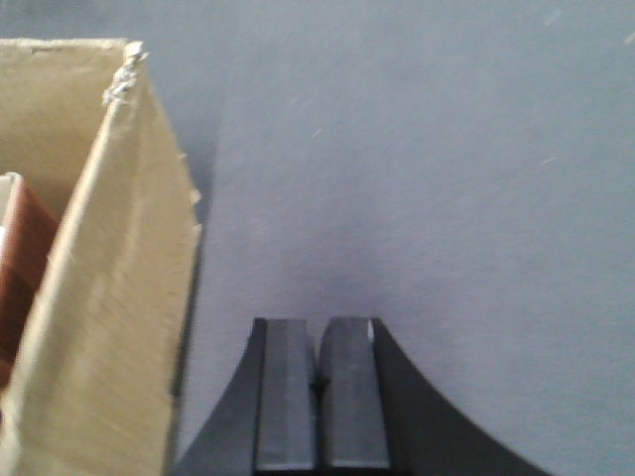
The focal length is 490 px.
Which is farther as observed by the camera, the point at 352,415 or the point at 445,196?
the point at 445,196

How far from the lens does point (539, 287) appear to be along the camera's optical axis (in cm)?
38.1

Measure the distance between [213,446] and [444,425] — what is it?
0.112ft

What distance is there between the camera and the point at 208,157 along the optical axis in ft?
1.57

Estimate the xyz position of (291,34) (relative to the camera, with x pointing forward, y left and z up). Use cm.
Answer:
(59.2, 3.4, 22.8)

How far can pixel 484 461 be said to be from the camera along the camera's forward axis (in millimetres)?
66

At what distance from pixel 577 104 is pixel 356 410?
0.50m

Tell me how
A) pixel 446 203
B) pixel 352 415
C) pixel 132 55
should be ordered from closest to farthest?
pixel 352 415 < pixel 132 55 < pixel 446 203

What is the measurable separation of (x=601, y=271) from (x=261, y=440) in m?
0.39

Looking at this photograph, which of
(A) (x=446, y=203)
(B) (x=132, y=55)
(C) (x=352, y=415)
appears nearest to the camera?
(C) (x=352, y=415)

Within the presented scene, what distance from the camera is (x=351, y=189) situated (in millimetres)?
454

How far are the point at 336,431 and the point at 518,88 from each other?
0.51 meters

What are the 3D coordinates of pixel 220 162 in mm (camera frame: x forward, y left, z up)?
(476, 97, 59)

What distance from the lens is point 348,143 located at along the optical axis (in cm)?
48.7

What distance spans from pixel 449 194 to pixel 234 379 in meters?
0.38

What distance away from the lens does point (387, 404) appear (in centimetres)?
8.1

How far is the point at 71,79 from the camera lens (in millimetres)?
289

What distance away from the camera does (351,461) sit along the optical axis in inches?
2.88

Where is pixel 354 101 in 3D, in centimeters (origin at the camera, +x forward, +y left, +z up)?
(52.2, -3.7, 12.9)

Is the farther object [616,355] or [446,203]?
[446,203]

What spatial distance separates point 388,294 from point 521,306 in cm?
10.0

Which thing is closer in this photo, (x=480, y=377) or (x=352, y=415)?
(x=352, y=415)

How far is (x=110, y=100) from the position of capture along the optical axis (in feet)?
0.86
